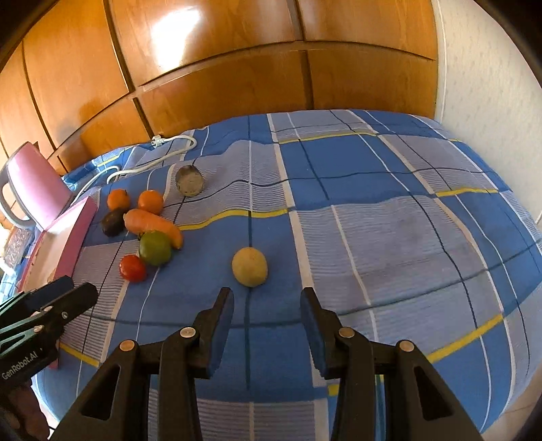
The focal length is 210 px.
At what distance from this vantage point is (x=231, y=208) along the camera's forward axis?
20.4 centimetres

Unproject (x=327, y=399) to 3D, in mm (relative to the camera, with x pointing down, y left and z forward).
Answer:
(89, -33, 85)

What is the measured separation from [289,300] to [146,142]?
1.670 ft

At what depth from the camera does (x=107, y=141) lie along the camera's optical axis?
0.40m

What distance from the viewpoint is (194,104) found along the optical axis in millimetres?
377

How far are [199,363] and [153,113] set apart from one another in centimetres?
51.9

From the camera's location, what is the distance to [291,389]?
9.3 cm

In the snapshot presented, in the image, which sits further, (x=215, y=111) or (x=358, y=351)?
(x=215, y=111)

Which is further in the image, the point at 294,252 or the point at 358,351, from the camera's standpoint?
the point at 294,252

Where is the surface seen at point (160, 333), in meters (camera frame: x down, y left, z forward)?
(0.072, 0.079, 0.130)

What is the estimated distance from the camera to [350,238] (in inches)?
6.34

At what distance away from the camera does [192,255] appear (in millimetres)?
178

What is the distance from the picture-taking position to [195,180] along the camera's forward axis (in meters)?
0.23

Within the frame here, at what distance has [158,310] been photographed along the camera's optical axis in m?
0.14

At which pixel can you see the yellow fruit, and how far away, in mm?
(250,266), 139 mm

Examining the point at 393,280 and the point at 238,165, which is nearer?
the point at 393,280

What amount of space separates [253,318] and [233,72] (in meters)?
0.45

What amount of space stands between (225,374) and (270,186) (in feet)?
0.60
